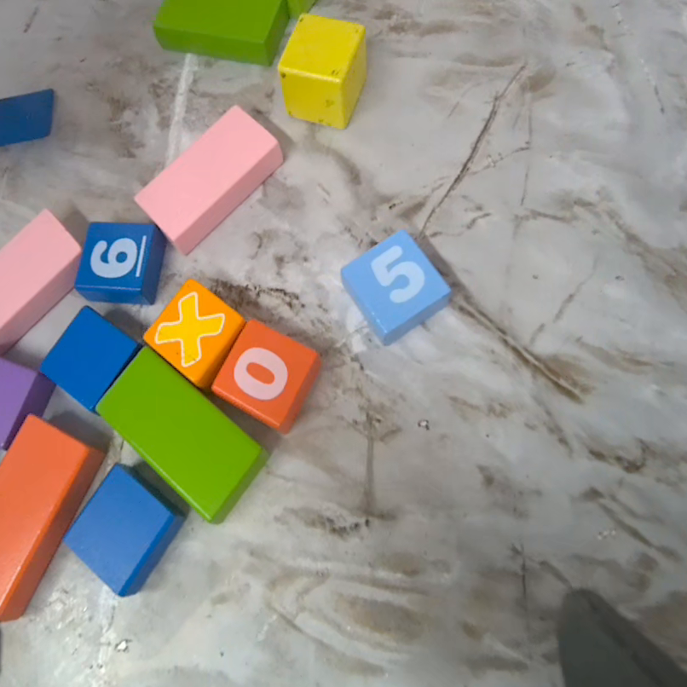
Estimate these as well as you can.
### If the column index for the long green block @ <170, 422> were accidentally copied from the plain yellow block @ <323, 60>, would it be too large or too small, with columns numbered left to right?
too large

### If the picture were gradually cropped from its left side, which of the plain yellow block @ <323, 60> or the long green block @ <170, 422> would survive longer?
the plain yellow block

